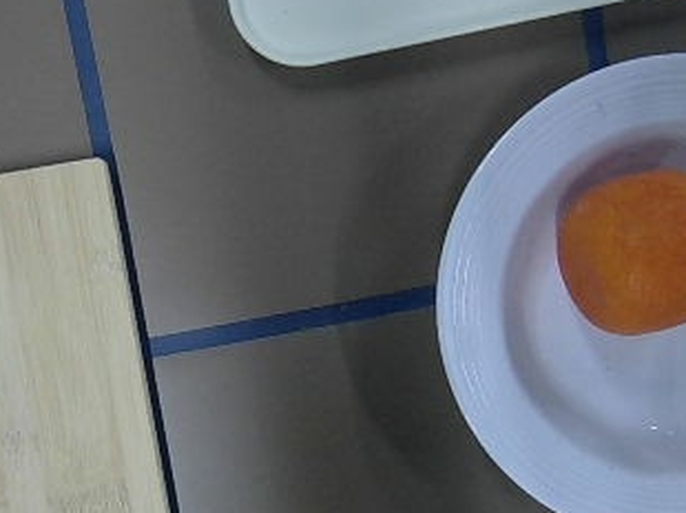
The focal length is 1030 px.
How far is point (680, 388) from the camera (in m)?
0.493
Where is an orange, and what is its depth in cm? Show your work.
Location: (651, 255)
Endpoints: (625, 175), (675, 324)
Size in pixels = √((675 - 625)² + (324 - 175)²) = 157 px
Real size ≈ 6.7 cm
Depth = focal length · real size / size in pixels = 1030 · 6.7 / 157 = 44.0 cm
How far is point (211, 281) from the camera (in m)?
0.496
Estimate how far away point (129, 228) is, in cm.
49.5
